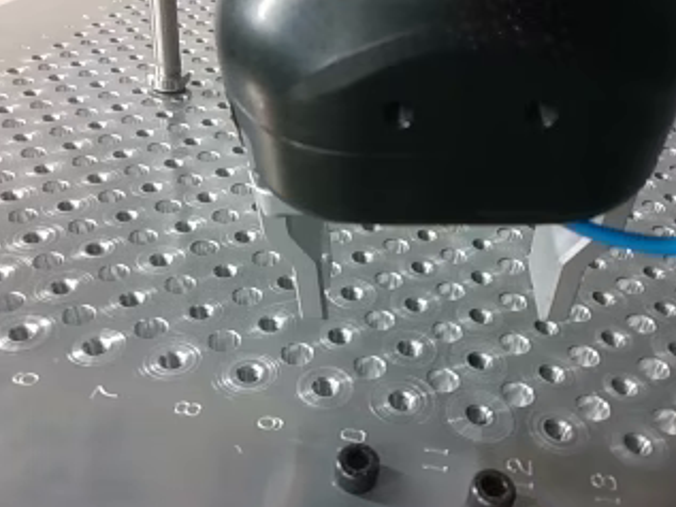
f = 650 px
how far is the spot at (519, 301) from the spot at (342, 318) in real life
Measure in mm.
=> Estimated: 58 millimeters.
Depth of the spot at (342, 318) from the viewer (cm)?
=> Depth: 19 centimeters.
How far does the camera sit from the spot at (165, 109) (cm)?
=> Close to 30 centimeters.
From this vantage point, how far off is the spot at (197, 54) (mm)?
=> It's roughly 357 millimeters from the lens.
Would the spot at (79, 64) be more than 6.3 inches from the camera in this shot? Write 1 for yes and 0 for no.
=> 1
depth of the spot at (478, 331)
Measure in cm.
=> Its depth is about 19 centimeters.
